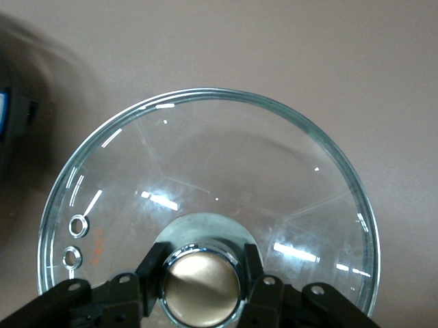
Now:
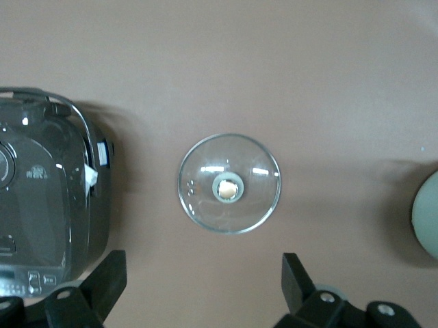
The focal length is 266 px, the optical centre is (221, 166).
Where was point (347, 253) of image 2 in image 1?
out of view
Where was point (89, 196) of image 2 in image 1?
out of view
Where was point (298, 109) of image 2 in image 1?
[355, 149]
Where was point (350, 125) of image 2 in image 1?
[426, 200]
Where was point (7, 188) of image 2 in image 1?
out of view
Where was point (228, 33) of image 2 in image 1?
out of view
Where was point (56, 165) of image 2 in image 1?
out of view
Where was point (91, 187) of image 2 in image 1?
out of view
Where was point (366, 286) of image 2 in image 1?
out of view
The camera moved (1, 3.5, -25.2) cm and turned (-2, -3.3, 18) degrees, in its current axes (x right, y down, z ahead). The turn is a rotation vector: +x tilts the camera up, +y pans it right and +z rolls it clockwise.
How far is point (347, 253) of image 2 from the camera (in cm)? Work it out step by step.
Same point in image 1: out of view, so can't triangulate
Estimated depth ≈ 63.6 cm
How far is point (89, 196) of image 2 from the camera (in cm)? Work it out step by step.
Same point in image 1: out of view, so can't triangulate
Estimated depth ≈ 48.8 cm
